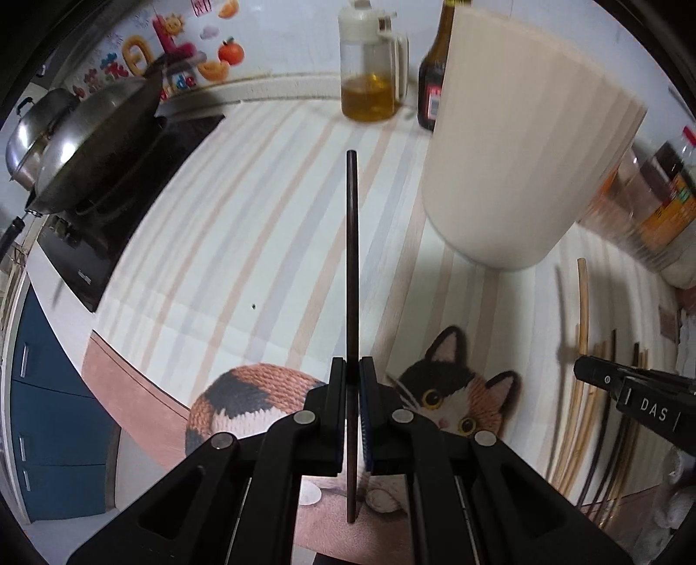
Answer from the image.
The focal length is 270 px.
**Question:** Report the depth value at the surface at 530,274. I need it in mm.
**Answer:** 217 millimeters

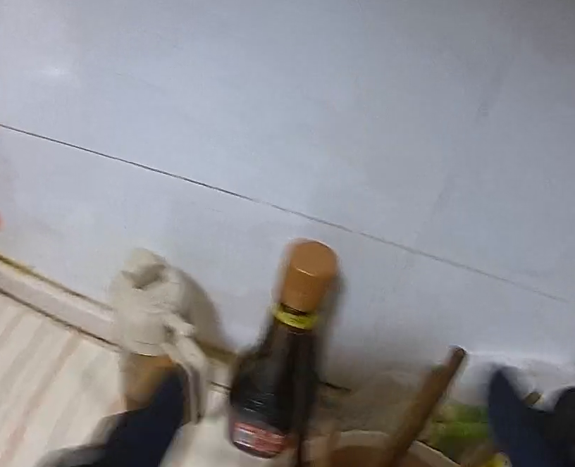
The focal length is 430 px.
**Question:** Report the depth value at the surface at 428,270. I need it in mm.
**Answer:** 287 millimeters

